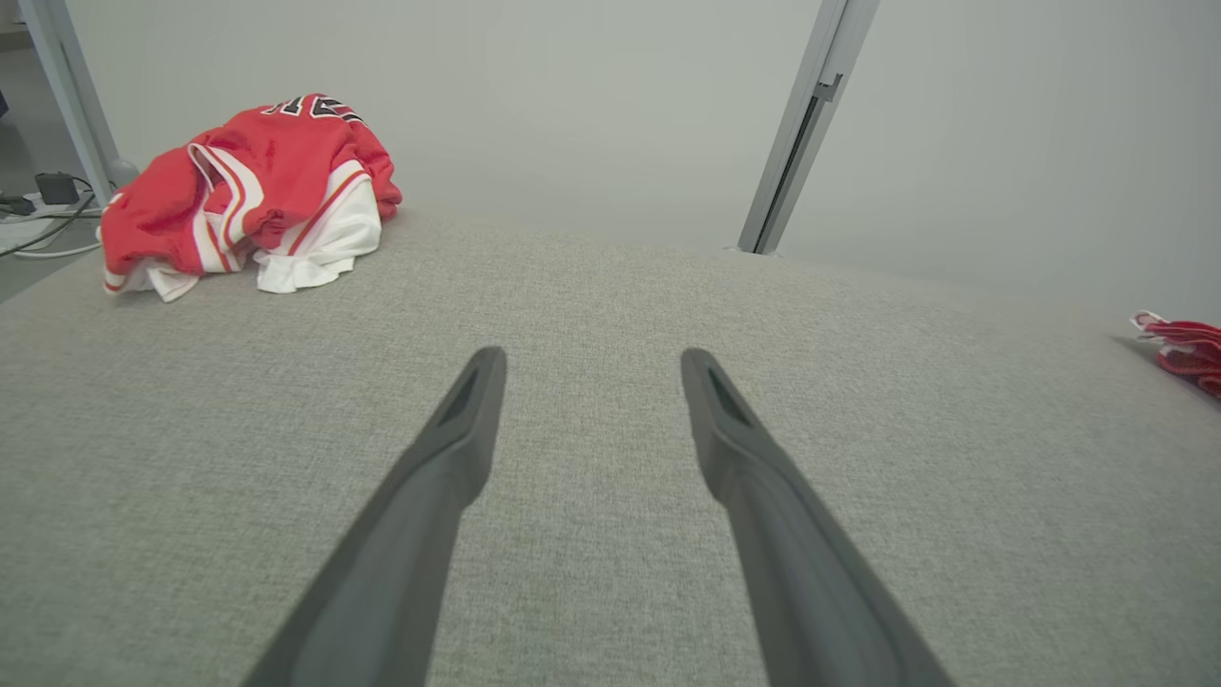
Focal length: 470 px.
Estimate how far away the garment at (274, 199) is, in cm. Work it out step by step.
True size ≈ 18.6 cm
Endpoints: (103, 244), (392, 169)
Apparent size = √((392 - 103)² + (244 - 169)²) = 299 px
Distance from the camera = focal length · true size / apparent size = 470 · 18.6 / 299 = 29.2 cm
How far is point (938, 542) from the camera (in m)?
0.199
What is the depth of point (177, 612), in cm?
14.2
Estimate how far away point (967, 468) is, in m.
0.235
